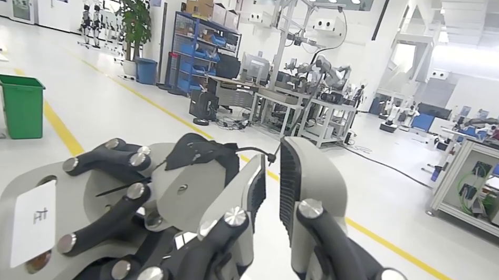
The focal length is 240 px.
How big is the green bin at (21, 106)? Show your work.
Physical span ≈ 54.3 cm
Edges: (20, 76), (20, 139)
Span in the image = 139 − 76 = 63 px
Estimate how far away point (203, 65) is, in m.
4.646
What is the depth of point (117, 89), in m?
3.954
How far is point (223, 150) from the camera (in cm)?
12.2
